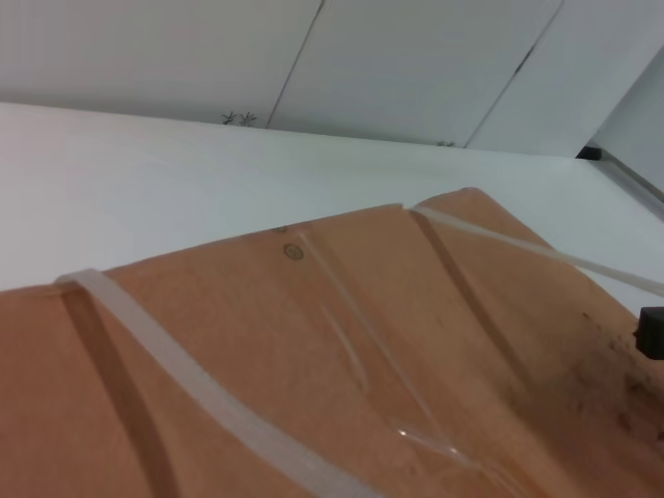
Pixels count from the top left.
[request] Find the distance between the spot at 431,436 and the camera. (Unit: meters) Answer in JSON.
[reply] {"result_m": 0.380}
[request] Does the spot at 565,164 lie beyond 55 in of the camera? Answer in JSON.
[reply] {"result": false}
